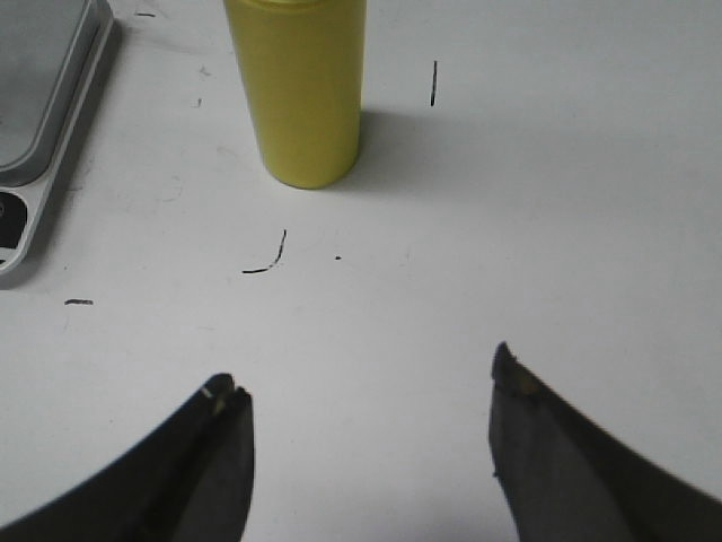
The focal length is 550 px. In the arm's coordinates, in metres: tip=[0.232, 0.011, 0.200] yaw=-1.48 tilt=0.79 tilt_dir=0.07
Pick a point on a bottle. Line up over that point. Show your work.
Bottle: at (296, 85)
Spot straight below the gripper: (366, 474)
Offset right in the picture ≈ -0.030 m
Offset up in the picture ≈ 0.162 m
Picture right, in the arm's axes = (cos(yaw), sin(yaw)) = (cos(-1.48), sin(-1.48)) = (0.091, -0.996)
Picture up, in the arm's axes = (-sin(yaw), cos(yaw)) = (0.996, 0.091)
Move = offset right × picture right + offset up × picture up = -0.030 × (0.091, -0.996) + 0.162 × (0.996, 0.091) = (0.159, 0.045) m
New position = tip + move = (0.232, 0.011) + (0.159, 0.045) = (0.391, 0.056) m
Length of the move = √(0.159² + 0.045²) = 0.165 m
Lined up already (within 0.02 m)? 0.165 ≥ 0.02, so no
